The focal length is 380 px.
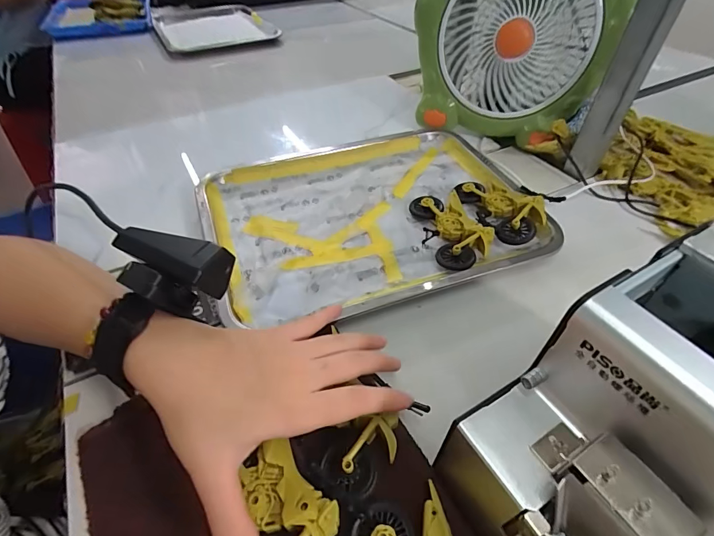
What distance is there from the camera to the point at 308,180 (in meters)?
0.471

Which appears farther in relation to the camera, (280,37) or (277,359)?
(280,37)

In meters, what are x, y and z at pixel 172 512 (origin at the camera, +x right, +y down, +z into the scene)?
(-0.115, 0.152, 0.238)

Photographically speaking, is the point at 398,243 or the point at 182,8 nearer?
the point at 398,243

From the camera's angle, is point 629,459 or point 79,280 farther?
point 79,280

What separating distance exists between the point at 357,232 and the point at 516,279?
0.168 metres

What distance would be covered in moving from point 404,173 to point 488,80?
19.2cm

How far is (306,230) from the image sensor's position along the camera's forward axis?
1.355ft

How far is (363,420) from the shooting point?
25.8cm

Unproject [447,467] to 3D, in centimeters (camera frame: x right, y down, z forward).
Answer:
(5.7, 12.6, 24.3)

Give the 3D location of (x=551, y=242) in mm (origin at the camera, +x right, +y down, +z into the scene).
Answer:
(199, -26, 394)

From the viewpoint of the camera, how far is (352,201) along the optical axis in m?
0.444

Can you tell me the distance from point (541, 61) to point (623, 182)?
7.26 inches

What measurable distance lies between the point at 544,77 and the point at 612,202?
193 millimetres

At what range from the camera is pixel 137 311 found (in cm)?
22.9

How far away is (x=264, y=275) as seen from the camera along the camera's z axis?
0.369 m

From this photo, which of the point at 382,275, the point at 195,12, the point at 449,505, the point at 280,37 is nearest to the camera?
the point at 449,505

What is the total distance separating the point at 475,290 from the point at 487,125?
28.6 cm

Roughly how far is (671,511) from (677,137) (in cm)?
58.2

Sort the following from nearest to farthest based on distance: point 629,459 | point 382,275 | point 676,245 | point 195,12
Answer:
point 629,459, point 676,245, point 382,275, point 195,12

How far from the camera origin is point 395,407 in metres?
0.247

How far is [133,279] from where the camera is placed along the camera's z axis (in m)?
0.226

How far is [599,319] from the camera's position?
17.4 cm
